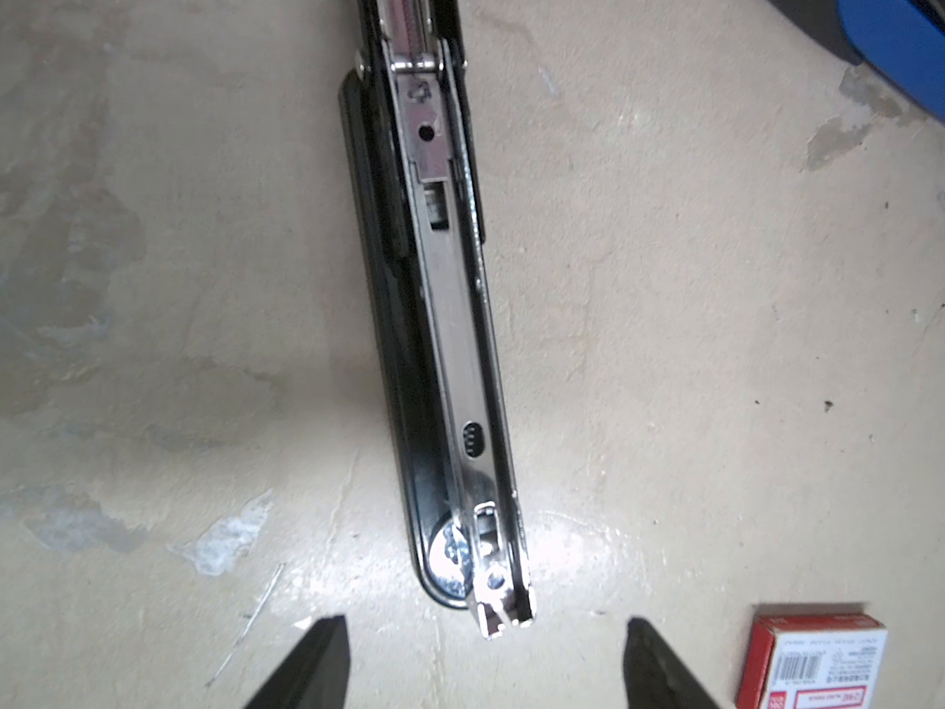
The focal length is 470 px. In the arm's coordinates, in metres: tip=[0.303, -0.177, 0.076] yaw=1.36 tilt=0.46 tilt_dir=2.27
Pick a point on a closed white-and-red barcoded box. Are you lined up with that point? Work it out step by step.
Closed white-and-red barcoded box: pixel (812, 667)
Where the gripper would land: (426, 535)
Offset right in the image ~ 0.167 m
Offset up in the image ~ -0.077 m
Image right, in the arm's axes = (cos(yaw), sin(yaw)) = (cos(1.36), sin(1.36)) = (0.209, 0.978)
Image up, in the arm's axes = (-sin(yaw), cos(yaw)) = (-0.978, 0.209)
Move = offset right * image right + offset up * image up = 0.167 * (0.209, 0.978) + (-0.077) * (-0.978, 0.209) = (0.110, 0.147) m
New position = tip + move = (0.303, -0.177) + (0.110, 0.147) = (0.413, -0.030) m
Distance to move = sqrt(0.110**2 + 0.147**2) = 0.184 m
Lined up (within 0.02 m)? 0.184 >= 0.02, so no
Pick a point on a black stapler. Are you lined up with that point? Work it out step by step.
Black stapler: pixel (447, 335)
Where the gripper would land: (426, 535)
Offset right in the image ~ 0.002 m
Offset up in the image ~ 0.058 m
Image right, in the arm's axes = (cos(yaw), sin(yaw)) = (cos(1.36), sin(1.36)) = (0.209, 0.978)
Image up, in the arm's axes = (-sin(yaw), cos(yaw)) = (-0.978, 0.209)
Move = offset right * image right + offset up * image up = 0.002 * (0.209, 0.978) + 0.058 * (-0.978, 0.209) = (-0.056, 0.014) m
New position = tip + move = (0.303, -0.177) + (-0.056, 0.014) = (0.247, -0.163) m
Distance to move = sqrt((-0.056)**2 + 0.014**2) = 0.058 m
Lined up (within 0.02 m)? 0.058 >= 0.02, so no
